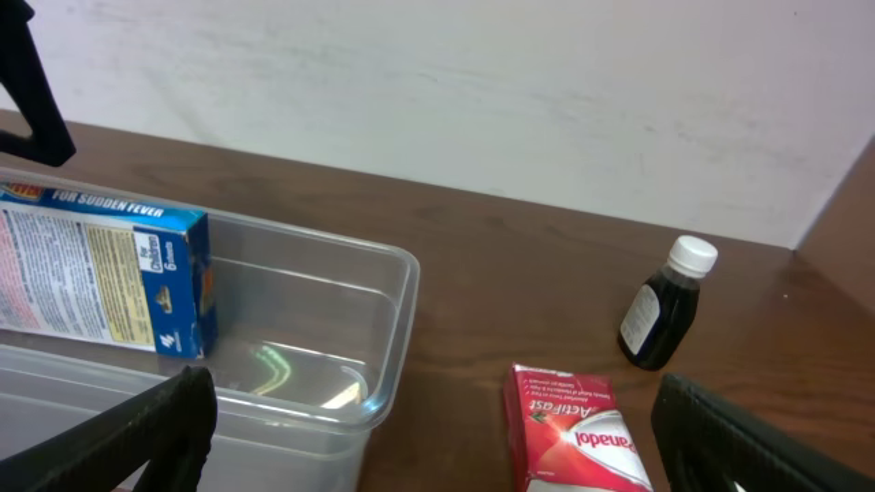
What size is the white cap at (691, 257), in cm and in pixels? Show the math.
Physical span ≈ 2.9 cm
Opposite edges: (683, 274), (700, 240)
Span in the image = √((700 − 683)² + (274 − 240)²) = 38 px
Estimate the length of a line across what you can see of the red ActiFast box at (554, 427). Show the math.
Physical span ≈ 6.9 cm
Opposite edges: (509, 427), (625, 427)
Span in the image = 625 − 509 = 116 px
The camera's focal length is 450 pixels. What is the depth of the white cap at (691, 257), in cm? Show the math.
Depth = focal length × physical span / span in the image = 450 × 2.9 / 38 = 34.3 cm
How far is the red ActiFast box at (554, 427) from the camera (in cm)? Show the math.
Depth = focal length × physical span / span in the image = 450 × 6.9 / 116 = 26.8 cm
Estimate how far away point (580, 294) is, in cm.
44.8
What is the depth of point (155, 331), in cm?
27.0
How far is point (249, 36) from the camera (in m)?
0.52
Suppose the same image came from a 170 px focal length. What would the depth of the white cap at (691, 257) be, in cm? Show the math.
Depth = focal length × physical span / span in the image = 170 × 2.9 / 38 = 13.0 cm
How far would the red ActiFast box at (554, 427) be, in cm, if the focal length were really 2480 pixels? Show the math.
Depth = focal length × physical span / span in the image = 2480 × 6.9 / 116 = 147.5 cm
